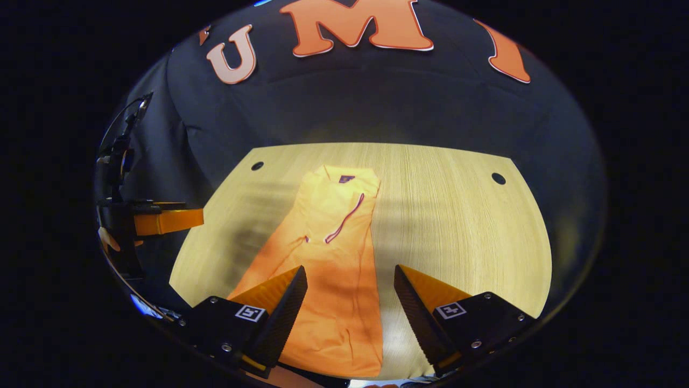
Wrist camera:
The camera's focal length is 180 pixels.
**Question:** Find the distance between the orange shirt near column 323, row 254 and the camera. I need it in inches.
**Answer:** 12.3 inches

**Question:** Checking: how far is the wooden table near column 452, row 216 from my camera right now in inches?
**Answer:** 13.1 inches

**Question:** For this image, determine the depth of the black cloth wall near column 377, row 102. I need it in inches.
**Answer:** 16.7 inches

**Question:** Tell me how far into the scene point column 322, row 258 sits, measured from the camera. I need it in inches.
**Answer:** 12.1 inches

